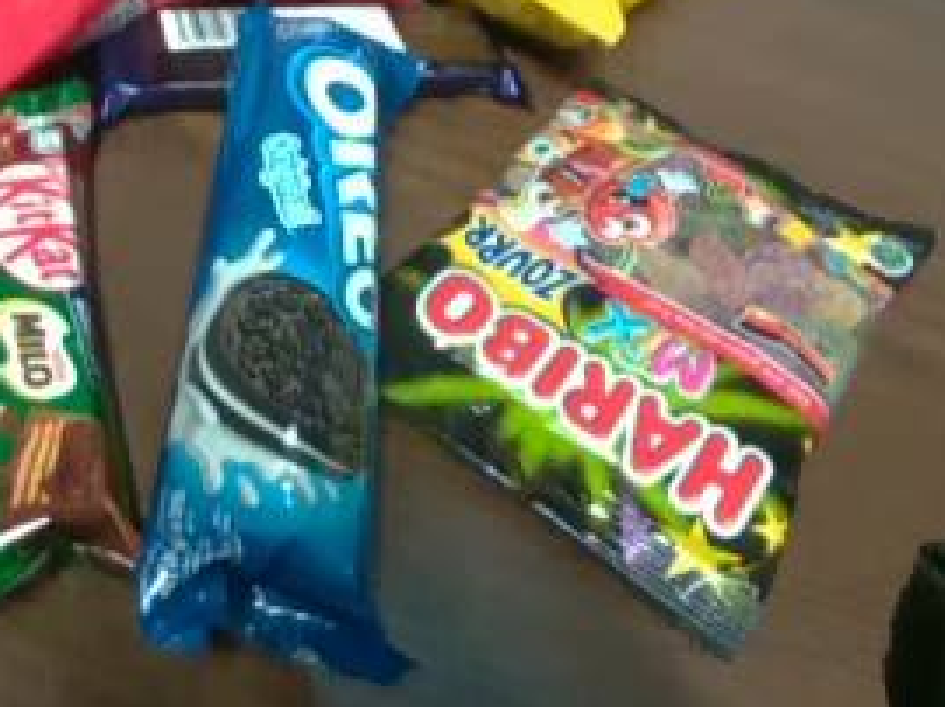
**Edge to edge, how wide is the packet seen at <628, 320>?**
4.4 in.

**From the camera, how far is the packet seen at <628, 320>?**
11.6 in.

